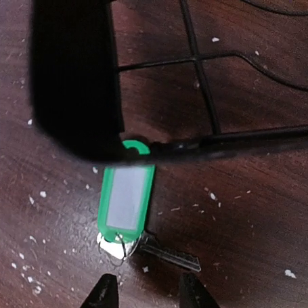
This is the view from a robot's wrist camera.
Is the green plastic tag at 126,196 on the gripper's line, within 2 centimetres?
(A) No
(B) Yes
A

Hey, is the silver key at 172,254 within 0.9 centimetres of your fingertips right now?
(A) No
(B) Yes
A

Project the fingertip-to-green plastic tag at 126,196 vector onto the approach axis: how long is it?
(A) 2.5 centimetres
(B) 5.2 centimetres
A

